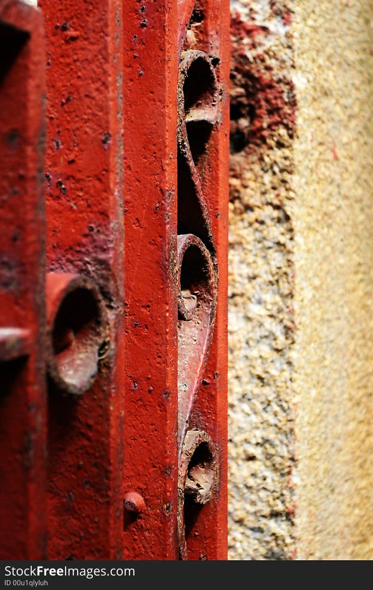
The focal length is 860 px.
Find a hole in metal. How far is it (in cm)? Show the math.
Position in the image: (78, 338)
Opposite edges: (75, 386), (80, 287)
Span in pixels = √((80 − 75)² + (386 − 287)²) = 99 px
Actual span ≈ 3.2 cm
Distance from the camera = focal length × actual span ÷ span in pixels = 860 × 3.2 ÷ 99 = 27.8 cm
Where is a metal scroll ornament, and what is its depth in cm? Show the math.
Position in the image: (195, 276)
Opposite edges: (184, 556), (195, 54)
Span in pixels = √((195 − 184)² + (556 − 54)²) = 502 px
Actual span ≈ 21.0 cm
Distance from the camera = focal length × actual span ÷ span in pixels = 860 × 21.0 ÷ 502 = 36.0 cm
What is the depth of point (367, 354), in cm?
46.9
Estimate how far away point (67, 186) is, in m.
0.283
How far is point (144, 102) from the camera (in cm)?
32.0
